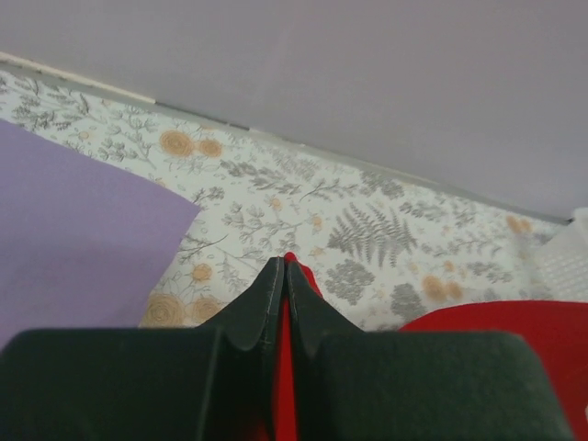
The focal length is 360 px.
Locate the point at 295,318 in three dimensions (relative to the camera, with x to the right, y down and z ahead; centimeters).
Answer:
(0.2, 2.2, 8.6)

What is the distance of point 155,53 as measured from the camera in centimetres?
40.5

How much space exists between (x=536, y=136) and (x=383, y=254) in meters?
0.32

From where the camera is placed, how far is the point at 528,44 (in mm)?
421

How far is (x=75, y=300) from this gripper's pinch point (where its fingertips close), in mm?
221

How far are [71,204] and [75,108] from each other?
0.427 feet

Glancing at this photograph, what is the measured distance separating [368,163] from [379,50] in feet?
0.60

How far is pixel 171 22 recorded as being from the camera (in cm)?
37.6

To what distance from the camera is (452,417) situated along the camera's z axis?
0.092 ft

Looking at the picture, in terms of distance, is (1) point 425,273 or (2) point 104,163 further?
(1) point 425,273

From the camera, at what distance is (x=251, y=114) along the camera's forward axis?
19.30 inches

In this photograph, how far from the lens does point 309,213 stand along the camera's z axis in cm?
46.3

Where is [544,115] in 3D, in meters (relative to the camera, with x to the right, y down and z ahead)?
(0.376, -0.159, 0.520)

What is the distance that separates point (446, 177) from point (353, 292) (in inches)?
13.07

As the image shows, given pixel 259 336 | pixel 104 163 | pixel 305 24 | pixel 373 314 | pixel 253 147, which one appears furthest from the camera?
pixel 253 147

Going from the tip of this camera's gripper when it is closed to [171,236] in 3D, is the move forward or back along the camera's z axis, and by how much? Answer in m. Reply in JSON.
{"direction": "forward", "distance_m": 0.198}

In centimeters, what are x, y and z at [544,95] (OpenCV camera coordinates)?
(35.4, -17.7, 48.9)

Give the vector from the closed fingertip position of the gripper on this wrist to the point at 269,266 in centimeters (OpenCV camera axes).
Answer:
(-0.5, -0.2, -1.8)

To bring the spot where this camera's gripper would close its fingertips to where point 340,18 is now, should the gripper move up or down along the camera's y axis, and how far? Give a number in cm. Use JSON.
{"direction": "up", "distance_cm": 23.7}

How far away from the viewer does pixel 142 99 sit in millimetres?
438

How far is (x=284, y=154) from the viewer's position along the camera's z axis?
0.49m

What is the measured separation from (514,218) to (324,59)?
0.50 m

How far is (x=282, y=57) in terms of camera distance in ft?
1.38

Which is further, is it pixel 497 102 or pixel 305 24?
pixel 497 102

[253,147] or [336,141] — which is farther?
[336,141]

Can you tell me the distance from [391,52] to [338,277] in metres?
0.27

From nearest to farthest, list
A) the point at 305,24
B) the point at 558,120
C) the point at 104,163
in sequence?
the point at 104,163, the point at 305,24, the point at 558,120
